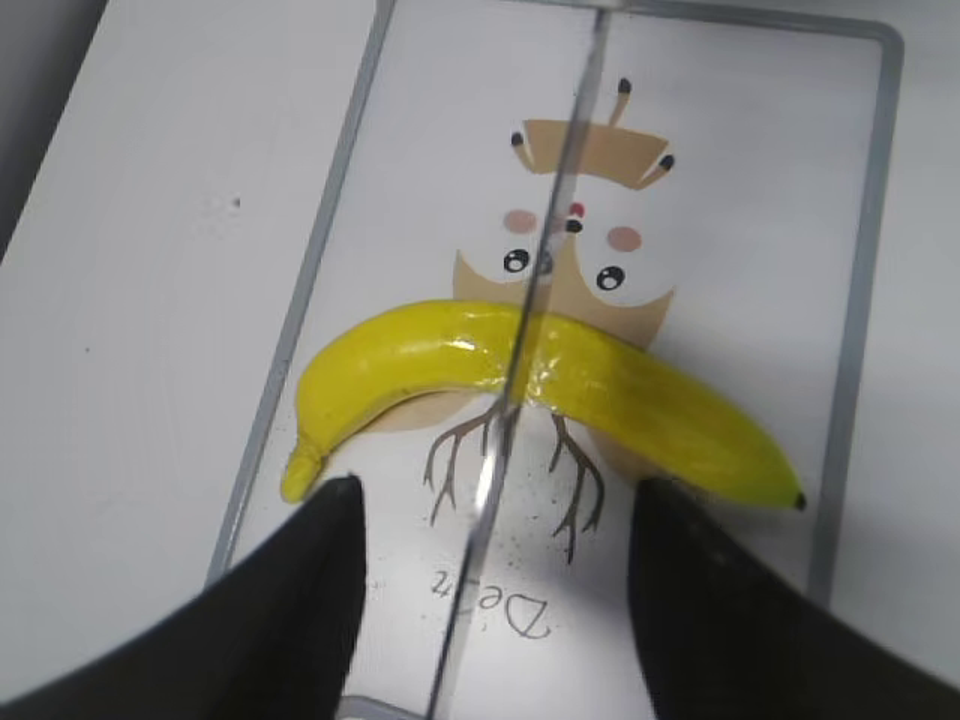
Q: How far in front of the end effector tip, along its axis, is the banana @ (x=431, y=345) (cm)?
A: 14.2 centimeters
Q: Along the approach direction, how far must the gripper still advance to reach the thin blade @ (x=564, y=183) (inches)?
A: 8.0 inches
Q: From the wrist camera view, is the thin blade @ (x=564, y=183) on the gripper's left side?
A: nope
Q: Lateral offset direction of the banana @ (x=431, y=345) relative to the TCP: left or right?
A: left
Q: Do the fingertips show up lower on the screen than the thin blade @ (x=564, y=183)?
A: yep
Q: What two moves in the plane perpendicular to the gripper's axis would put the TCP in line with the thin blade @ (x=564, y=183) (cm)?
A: right by 2.9 centimeters, then up by 2.5 centimeters
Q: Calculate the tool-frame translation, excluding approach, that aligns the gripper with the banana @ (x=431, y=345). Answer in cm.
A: left by 2.2 centimeters, then down by 2.2 centimeters
